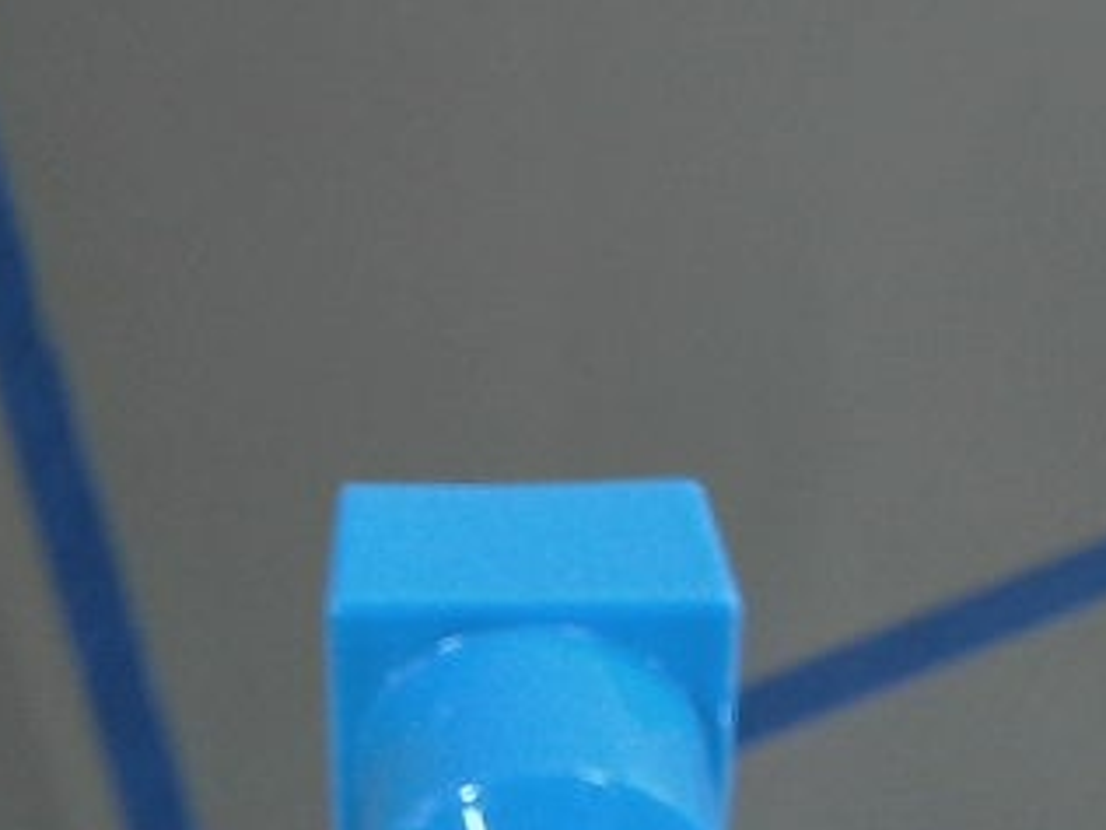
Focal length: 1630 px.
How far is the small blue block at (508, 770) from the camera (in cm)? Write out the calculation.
True size: about 3.4 cm
Edges: (335, 772), (730, 768)
Size in the image = sqrt((730 - 335)^2 + (772 - 768)^2) = 395 px
Depth = focal length * true size / size in the image = 1630 * 3.4 / 395 = 14.0 cm
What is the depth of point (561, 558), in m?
0.145
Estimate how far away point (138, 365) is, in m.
0.242
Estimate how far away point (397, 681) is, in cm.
13.9
